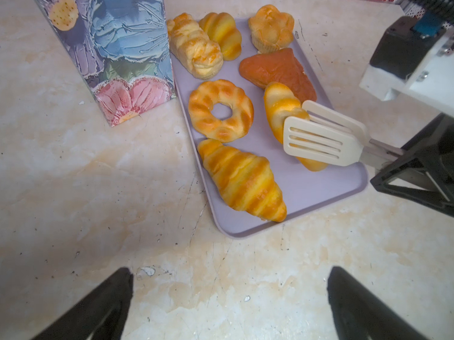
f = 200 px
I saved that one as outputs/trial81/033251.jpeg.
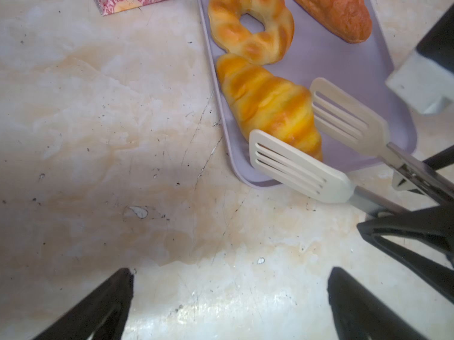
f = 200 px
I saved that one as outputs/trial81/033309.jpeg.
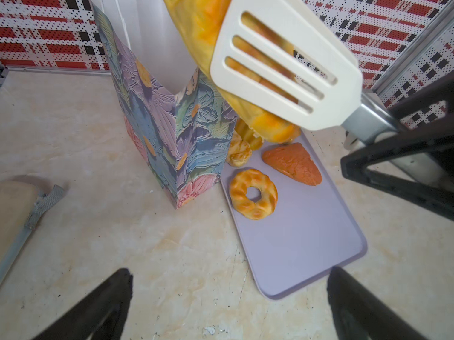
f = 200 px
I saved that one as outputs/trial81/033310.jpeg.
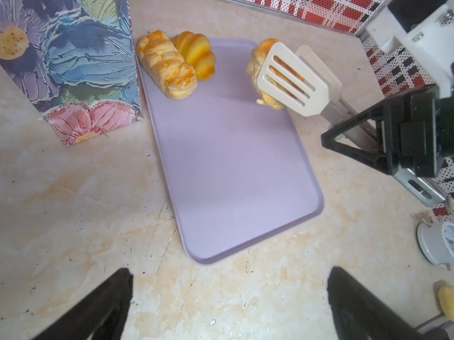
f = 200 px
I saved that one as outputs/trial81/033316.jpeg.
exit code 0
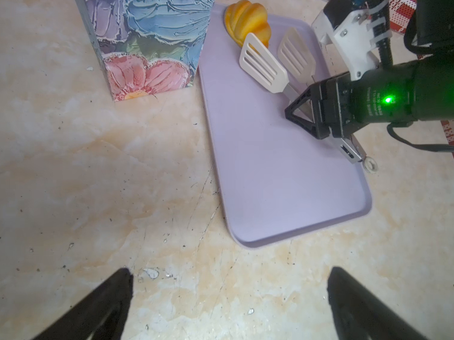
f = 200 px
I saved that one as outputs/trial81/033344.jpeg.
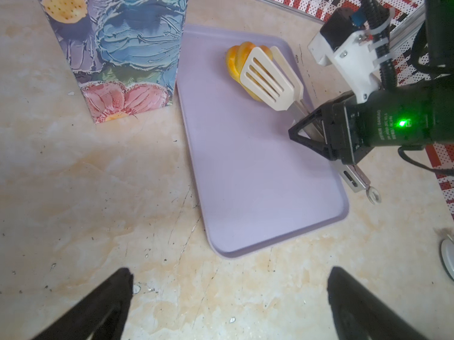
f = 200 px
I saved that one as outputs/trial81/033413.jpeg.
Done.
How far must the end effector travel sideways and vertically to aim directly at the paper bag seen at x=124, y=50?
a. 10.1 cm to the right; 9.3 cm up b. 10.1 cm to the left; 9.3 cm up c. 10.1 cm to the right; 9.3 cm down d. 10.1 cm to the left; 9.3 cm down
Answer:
b. 10.1 cm to the left; 9.3 cm up
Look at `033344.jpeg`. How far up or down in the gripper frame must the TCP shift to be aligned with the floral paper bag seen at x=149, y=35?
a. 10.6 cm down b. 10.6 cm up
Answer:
b. 10.6 cm up
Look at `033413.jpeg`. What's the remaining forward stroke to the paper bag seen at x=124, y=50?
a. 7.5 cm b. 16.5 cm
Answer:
b. 16.5 cm
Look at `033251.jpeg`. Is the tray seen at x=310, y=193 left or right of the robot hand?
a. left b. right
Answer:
b. right
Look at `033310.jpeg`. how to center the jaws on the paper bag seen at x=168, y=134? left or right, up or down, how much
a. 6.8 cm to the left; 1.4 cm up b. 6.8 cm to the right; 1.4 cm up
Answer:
a. 6.8 cm to the left; 1.4 cm up
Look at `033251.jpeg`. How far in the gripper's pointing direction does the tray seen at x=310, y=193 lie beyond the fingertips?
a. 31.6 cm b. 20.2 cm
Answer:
b. 20.2 cm
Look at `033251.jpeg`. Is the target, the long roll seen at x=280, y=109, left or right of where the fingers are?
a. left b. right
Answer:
b. right
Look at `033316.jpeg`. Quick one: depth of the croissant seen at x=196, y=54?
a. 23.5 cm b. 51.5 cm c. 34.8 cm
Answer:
c. 34.8 cm
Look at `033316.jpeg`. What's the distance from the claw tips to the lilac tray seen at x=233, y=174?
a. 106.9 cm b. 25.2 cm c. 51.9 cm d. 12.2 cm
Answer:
b. 25.2 cm
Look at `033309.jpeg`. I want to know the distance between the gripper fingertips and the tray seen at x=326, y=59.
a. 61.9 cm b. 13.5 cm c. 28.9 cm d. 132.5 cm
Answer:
c. 28.9 cm
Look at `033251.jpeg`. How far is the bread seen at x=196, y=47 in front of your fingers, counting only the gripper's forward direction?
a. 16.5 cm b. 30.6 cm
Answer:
b. 30.6 cm
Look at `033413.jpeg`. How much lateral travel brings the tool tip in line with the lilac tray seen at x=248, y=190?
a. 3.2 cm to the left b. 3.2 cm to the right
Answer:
b. 3.2 cm to the right
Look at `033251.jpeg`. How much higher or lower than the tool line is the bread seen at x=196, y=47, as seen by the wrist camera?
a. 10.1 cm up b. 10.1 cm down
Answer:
a. 10.1 cm up
